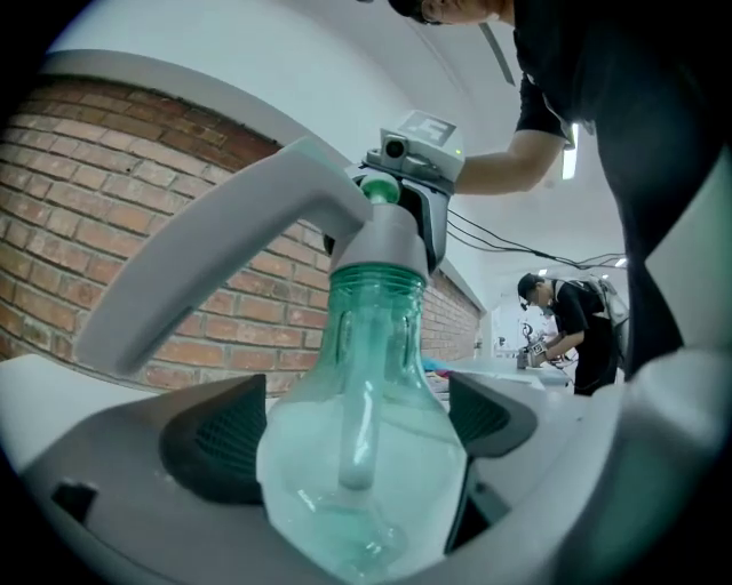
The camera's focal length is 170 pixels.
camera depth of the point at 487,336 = 226.2 cm
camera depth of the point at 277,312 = 39.8 cm
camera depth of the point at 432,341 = 106.9 cm
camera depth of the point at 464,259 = 131.5 cm
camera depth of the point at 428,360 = 81.6 cm
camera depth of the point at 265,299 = 38.0 cm
